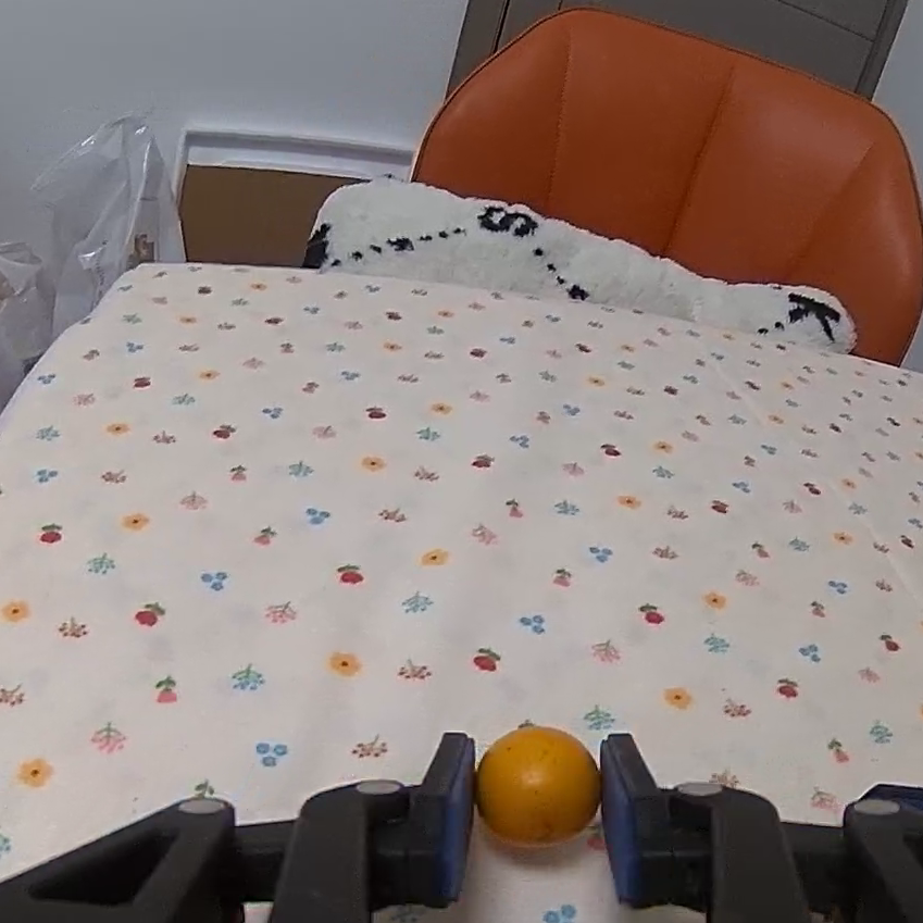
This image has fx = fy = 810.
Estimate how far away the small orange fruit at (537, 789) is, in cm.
15.8
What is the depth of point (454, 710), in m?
0.192
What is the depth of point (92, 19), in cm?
106.4
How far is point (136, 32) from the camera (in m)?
1.111
